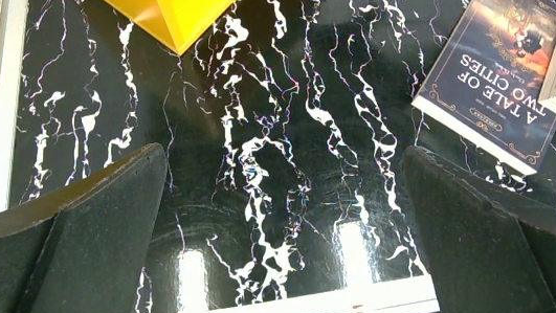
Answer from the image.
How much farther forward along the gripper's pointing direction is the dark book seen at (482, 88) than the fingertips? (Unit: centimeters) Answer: Approx. 21.8 cm.
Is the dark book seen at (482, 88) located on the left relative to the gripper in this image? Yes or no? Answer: no
